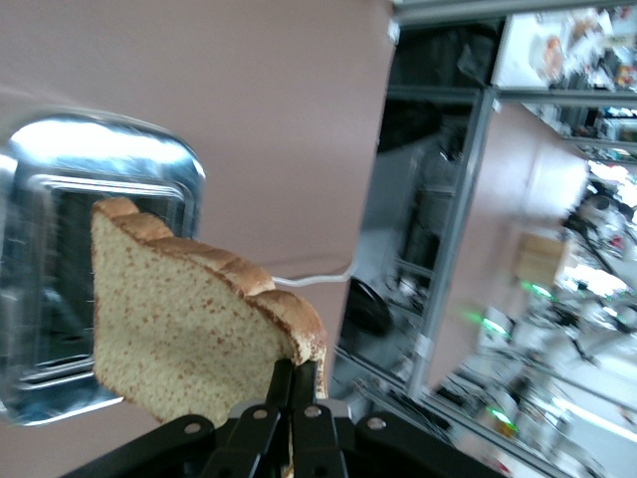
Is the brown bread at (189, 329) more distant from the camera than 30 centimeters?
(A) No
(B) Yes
A

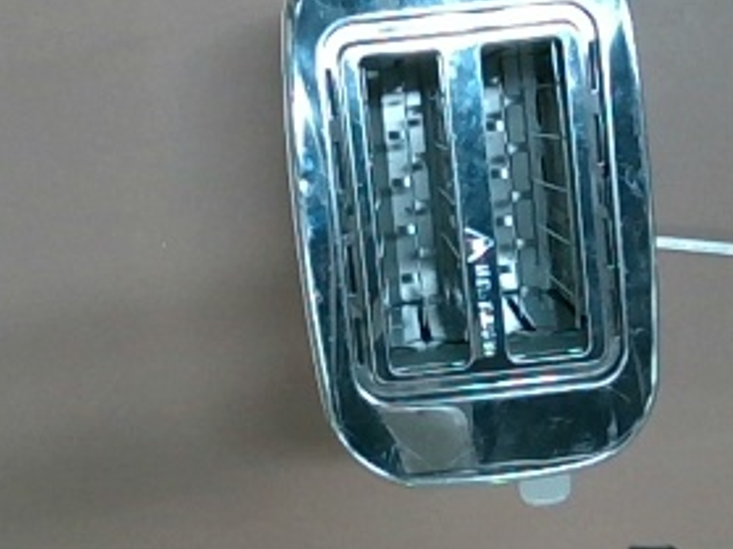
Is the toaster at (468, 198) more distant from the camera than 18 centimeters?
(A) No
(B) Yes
B

